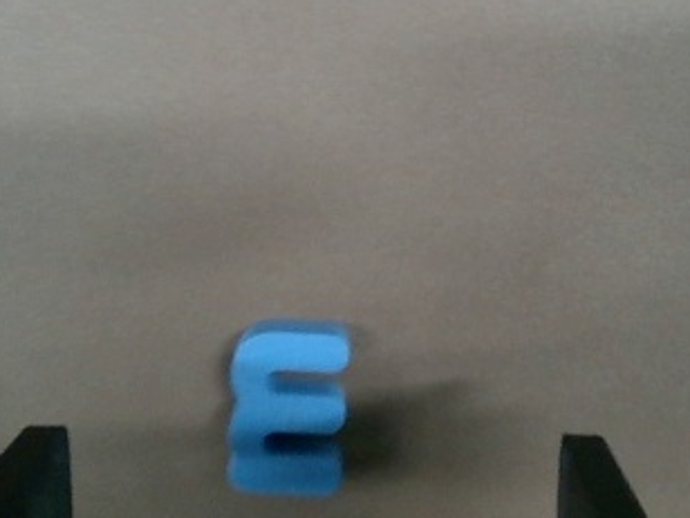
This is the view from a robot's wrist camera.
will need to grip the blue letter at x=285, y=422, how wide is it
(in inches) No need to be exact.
The width across the blue letter at x=285, y=422 works out to 1 in.
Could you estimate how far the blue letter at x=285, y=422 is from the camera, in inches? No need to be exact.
Looking through the camera, the blue letter at x=285, y=422 is about 7 in away.
